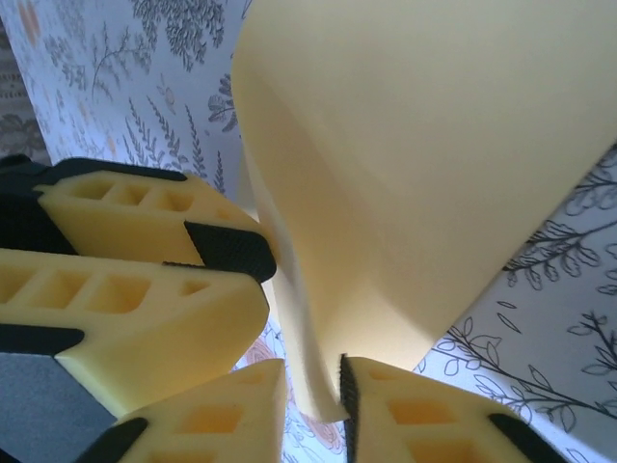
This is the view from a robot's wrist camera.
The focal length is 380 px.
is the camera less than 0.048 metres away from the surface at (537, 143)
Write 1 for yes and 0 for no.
0
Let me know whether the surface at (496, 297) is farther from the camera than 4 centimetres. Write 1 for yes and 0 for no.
1
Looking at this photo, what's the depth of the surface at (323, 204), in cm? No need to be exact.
~11 centimetres
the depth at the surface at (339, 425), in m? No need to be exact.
~0.16 metres
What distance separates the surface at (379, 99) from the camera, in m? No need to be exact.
~0.09 metres
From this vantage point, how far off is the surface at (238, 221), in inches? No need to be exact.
~4 inches
